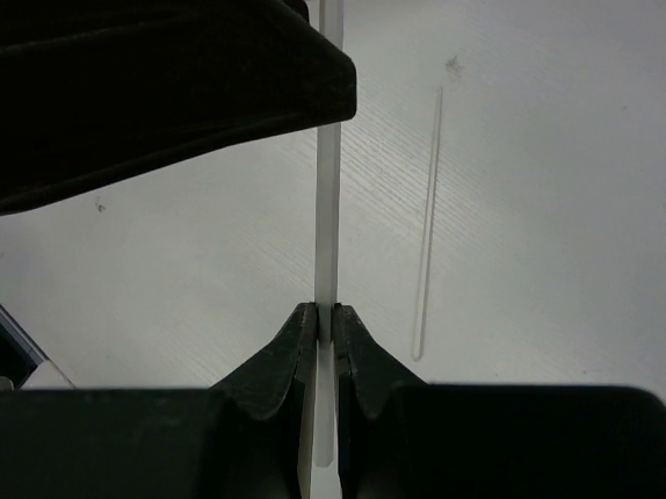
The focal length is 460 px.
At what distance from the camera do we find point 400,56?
0.413 metres

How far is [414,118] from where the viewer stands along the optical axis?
1.309 ft

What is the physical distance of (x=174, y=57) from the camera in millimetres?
81

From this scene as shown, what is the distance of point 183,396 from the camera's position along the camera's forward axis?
0.125ft

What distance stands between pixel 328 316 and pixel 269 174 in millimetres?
290

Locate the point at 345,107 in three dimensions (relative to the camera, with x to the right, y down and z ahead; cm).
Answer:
(0.2, -2.9, 9.5)

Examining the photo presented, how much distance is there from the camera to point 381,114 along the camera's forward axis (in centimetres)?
40.6

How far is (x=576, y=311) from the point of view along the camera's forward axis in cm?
34.7

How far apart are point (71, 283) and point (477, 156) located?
39.0cm

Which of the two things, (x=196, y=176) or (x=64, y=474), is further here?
(x=196, y=176)

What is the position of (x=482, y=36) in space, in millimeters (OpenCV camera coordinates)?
(131, -187, 402)

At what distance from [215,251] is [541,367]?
0.932 ft

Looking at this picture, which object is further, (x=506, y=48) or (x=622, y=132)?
(x=506, y=48)

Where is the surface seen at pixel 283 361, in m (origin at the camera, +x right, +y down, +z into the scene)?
(-0.010, 0.023, 0.094)

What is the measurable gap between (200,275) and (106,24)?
0.347 metres

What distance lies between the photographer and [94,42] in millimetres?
77

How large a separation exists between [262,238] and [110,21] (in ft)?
1.082

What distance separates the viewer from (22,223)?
453mm

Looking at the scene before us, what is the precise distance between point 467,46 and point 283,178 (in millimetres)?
199

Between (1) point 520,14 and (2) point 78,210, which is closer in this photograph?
(1) point 520,14

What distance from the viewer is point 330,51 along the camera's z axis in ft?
0.290

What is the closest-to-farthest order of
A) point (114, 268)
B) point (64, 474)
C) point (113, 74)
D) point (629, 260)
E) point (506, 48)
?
point (64, 474) < point (113, 74) < point (629, 260) < point (506, 48) < point (114, 268)

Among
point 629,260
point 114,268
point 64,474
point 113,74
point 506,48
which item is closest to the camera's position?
point 64,474
